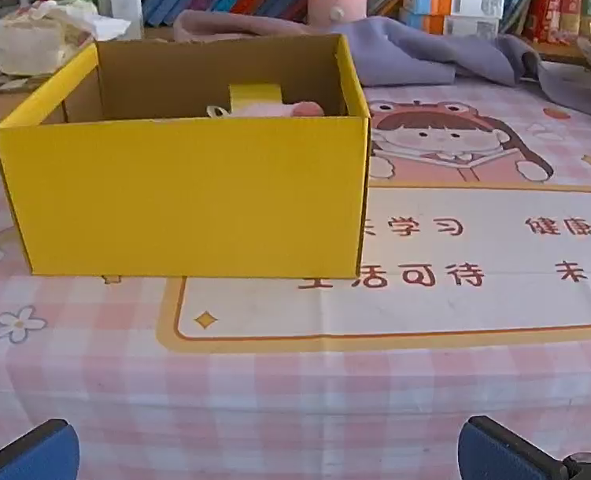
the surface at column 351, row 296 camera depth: 15.2 inches
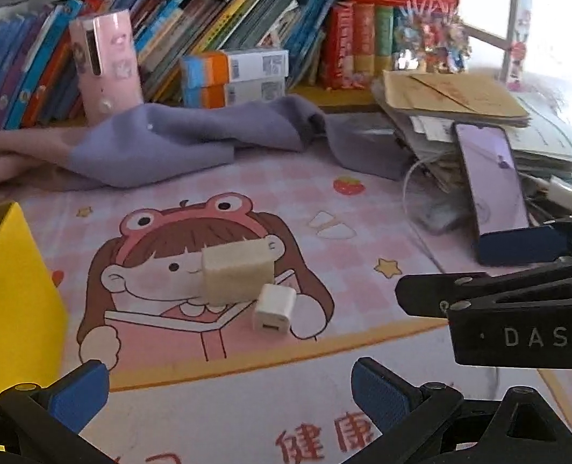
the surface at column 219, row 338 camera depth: 11.3 inches
